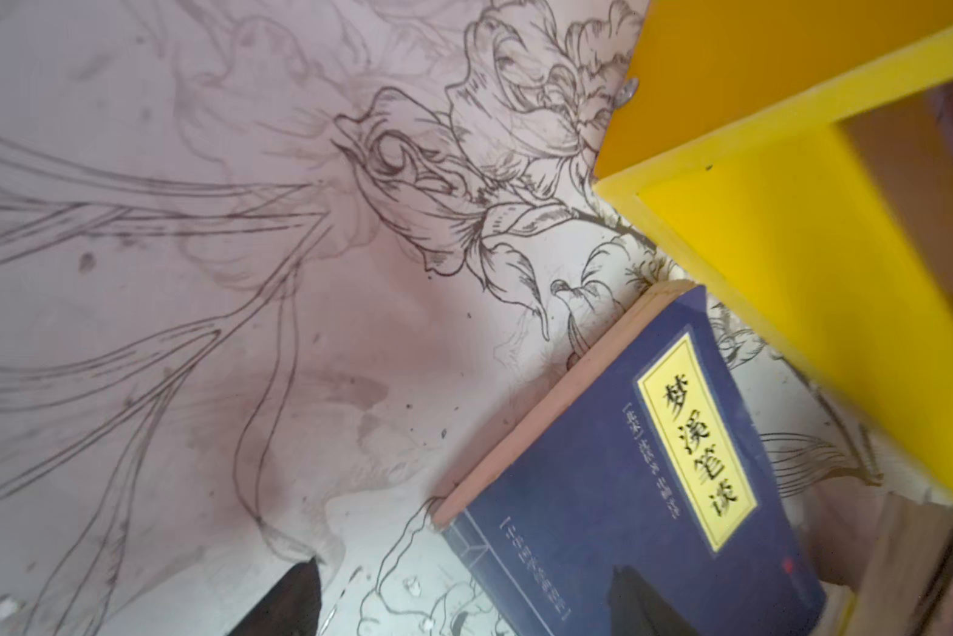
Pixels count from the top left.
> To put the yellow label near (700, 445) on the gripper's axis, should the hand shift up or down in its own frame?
Go down.
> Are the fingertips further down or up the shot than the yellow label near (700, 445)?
The fingertips are further down in the shot.
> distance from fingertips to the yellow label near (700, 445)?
It measures 13.1 cm.
